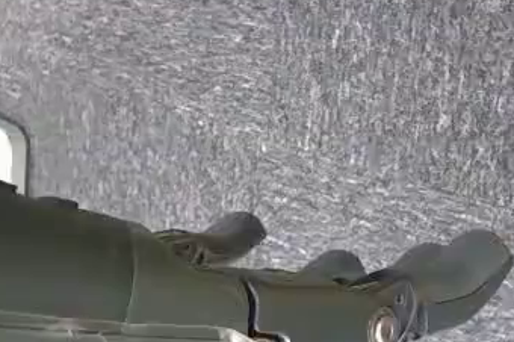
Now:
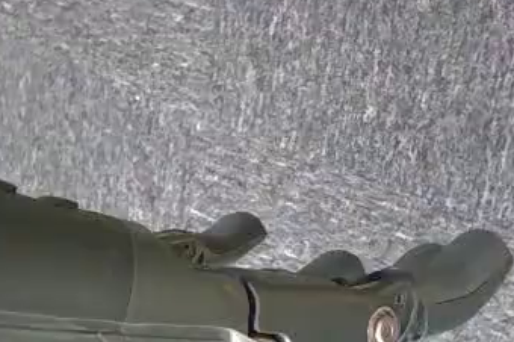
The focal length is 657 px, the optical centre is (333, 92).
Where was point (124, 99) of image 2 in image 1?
[187, 124]
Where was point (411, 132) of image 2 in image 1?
[489, 139]
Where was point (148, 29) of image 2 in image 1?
[208, 52]
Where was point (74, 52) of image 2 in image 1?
[135, 81]
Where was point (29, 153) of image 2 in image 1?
[95, 185]
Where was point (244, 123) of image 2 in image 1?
[310, 141]
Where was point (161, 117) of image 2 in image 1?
[225, 141]
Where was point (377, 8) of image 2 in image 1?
[444, 12]
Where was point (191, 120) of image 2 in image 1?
[256, 142]
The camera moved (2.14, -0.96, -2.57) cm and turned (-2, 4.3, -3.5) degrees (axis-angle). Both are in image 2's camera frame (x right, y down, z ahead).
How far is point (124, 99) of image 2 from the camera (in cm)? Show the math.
In image 1: (187, 124)
Lens distortion: small
Without the rotation = (187, 124) rotated by (2, -4.3, 3.5) degrees = (133, 91)
Disparity in x = 133 - 124 = 9 px, too small to triangulate
Estimated depth ≈ 85.1 cm
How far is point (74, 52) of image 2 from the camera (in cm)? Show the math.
In image 1: (135, 81)
Lens distortion: small
Without the rotation = (135, 81) rotated by (2, -4.3, 3.5) degrees = (81, 44)
Disparity in y = 44 - 52 = -8 px, too small to triangulate
Estimated depth ≈ 88.5 cm
